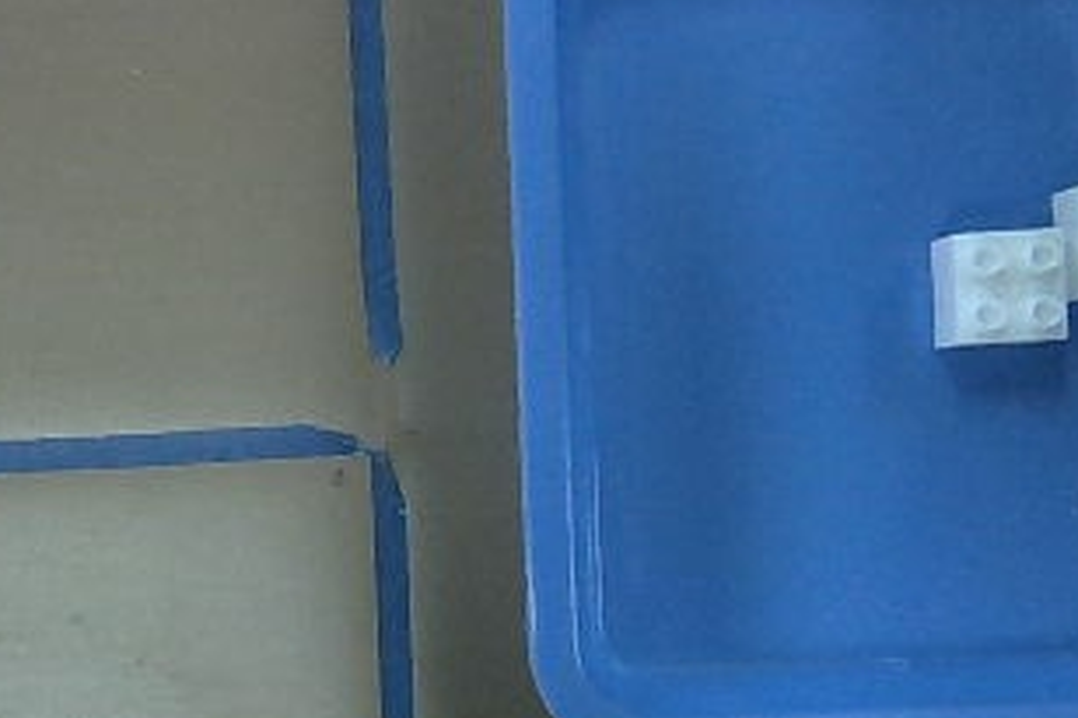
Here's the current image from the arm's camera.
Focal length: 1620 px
- the block located at [999, 281] physical width (centimetres): 3.6
- estimated depth of the block located at [999, 281] (centimetres): 46.4
- Euclidean the blue tray located at [813, 43]–the block located at [999, 281] (centimetres): 9.0
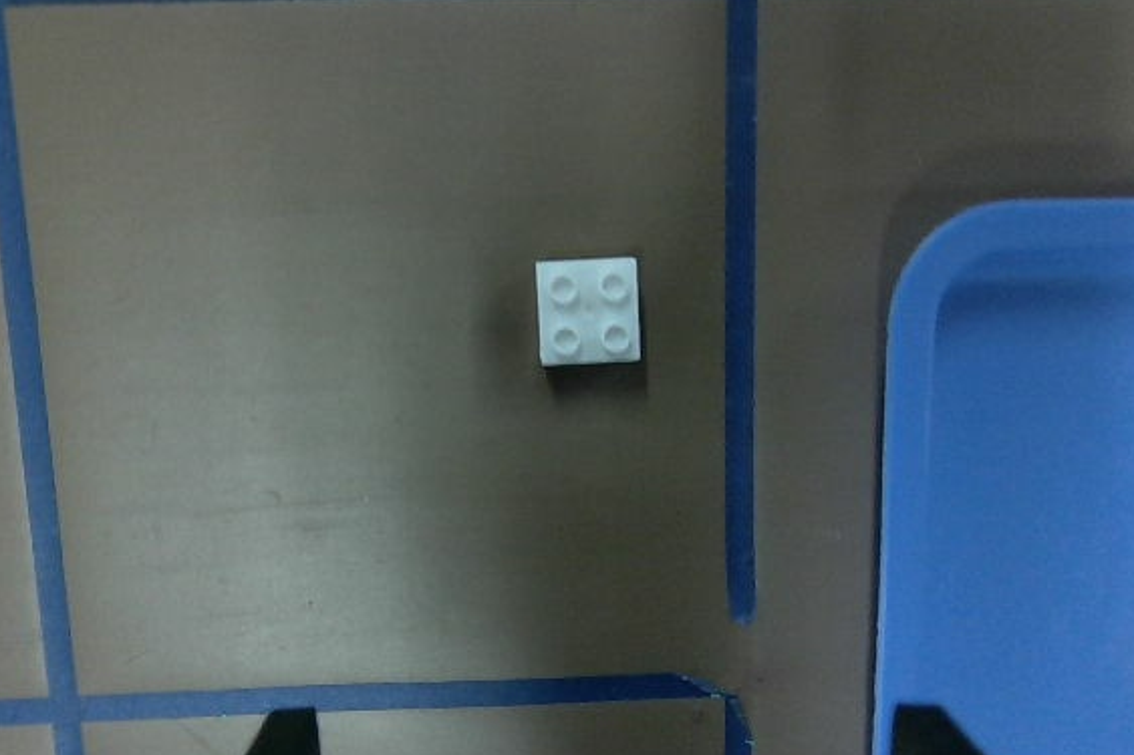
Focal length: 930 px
- estimated depth of the blue tray located at [1026, 619] (centimetres): 31.5
- Euclidean the block located at [587, 298]–the blue tray located at [1026, 619] (centimetres): 18.5
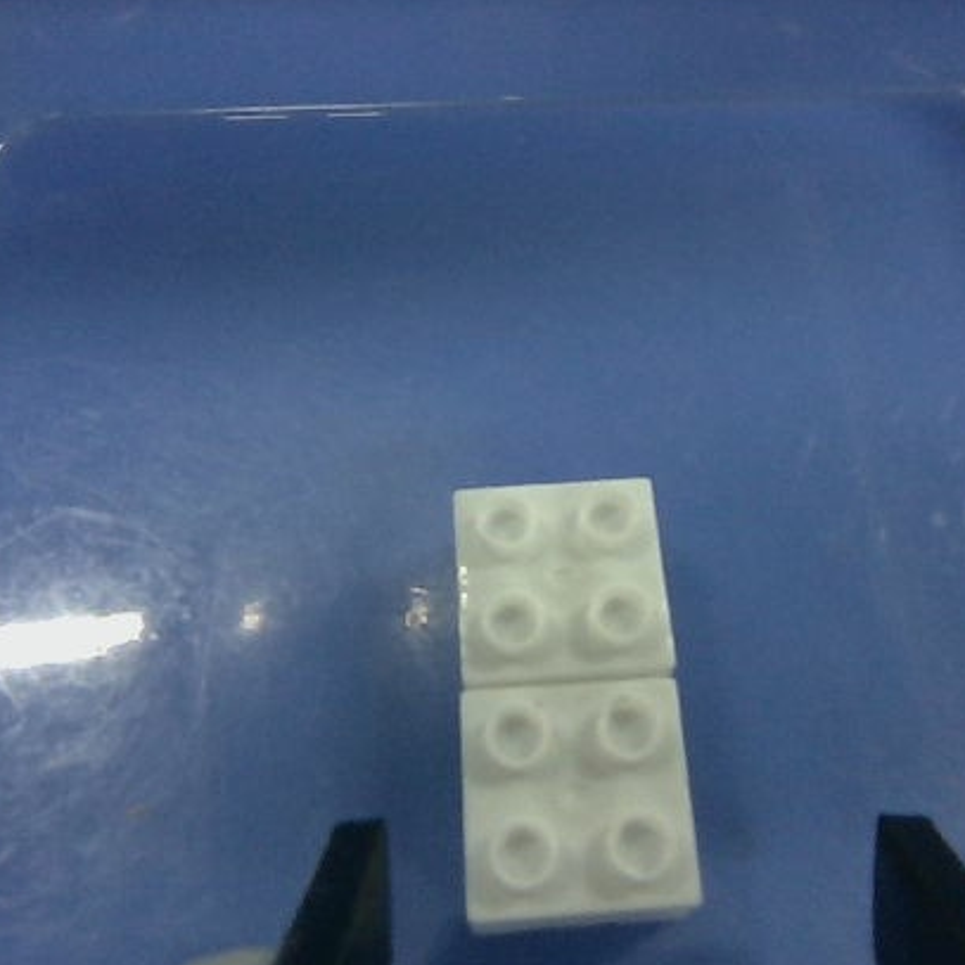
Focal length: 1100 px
- estimated depth of the block located at [577, 790] (centimetres): 15.1
- Euclidean the block located at [577, 790]–the blue tray located at [214, 245] (centimetres): 13.3
